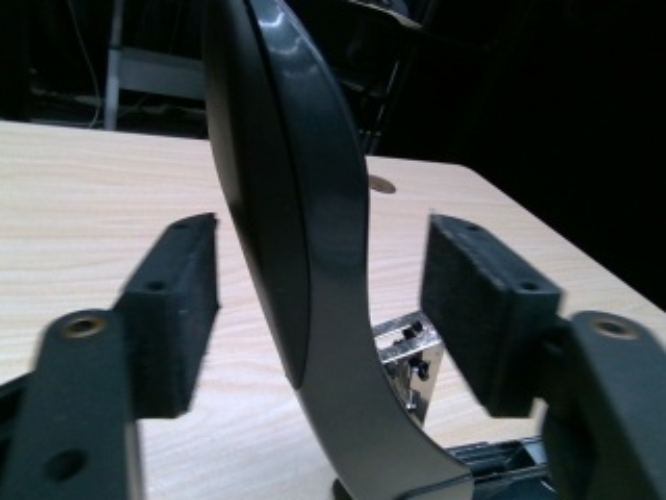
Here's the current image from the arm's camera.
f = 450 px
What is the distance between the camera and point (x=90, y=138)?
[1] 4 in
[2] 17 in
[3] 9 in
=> [2]
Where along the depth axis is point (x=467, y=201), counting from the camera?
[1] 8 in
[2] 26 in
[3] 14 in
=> [2]
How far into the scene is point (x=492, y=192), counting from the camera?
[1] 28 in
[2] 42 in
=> [1]
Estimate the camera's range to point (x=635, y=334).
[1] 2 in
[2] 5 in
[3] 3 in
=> [3]
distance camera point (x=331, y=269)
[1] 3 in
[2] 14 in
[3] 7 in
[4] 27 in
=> [1]
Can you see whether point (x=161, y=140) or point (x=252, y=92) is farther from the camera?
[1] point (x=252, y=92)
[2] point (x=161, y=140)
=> [2]
